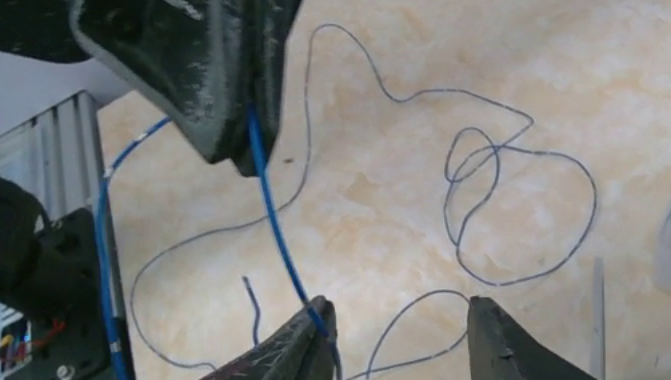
- Can you see whether pixel (116, 246) or pixel (647, 304) is farther from the camera?
- Pixel (116, 246).
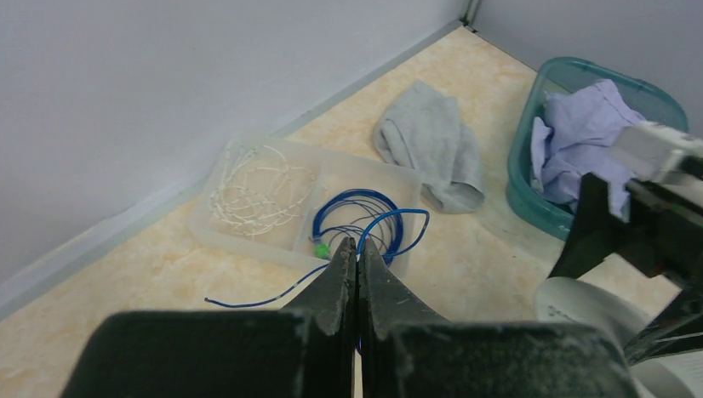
- Can you see whether pixel (674, 173) or pixel (609, 56) is farther from the camera?
- Pixel (609, 56).
